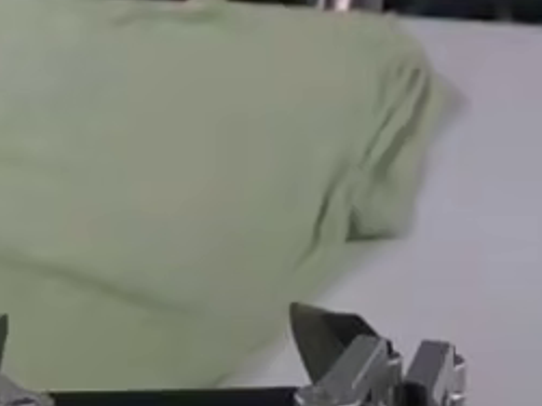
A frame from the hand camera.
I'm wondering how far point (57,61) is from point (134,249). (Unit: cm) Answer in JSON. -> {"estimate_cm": 26.6}
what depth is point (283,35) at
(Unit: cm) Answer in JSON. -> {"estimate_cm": 60.1}
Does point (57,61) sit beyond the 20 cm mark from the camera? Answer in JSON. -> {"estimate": true}
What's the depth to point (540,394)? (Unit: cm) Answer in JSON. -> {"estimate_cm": 28.3}
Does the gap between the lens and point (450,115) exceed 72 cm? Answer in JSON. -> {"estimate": false}
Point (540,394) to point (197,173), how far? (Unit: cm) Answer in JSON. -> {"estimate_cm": 20.4}
